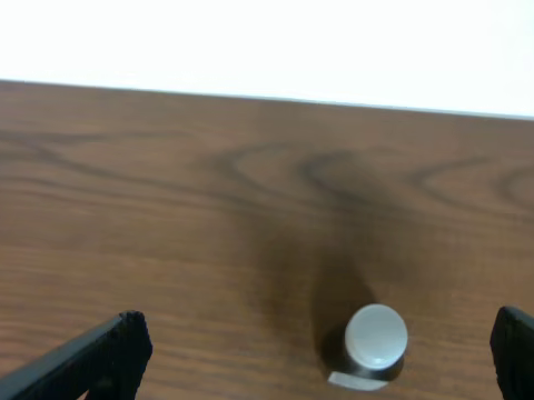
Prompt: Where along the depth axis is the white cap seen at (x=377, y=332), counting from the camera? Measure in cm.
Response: 18 cm.

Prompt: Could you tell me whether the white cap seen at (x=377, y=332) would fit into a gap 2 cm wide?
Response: No.

